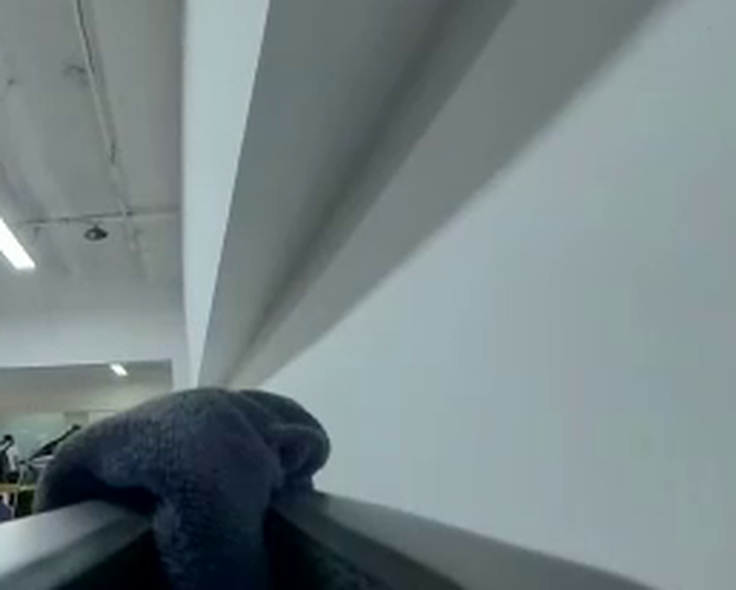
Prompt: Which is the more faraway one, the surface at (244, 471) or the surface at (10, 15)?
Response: The surface at (10, 15).

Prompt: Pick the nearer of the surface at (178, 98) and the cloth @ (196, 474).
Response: The cloth @ (196, 474).

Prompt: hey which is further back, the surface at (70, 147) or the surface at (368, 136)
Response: The surface at (70, 147).

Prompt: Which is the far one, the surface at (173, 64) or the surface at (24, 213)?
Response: The surface at (24, 213).

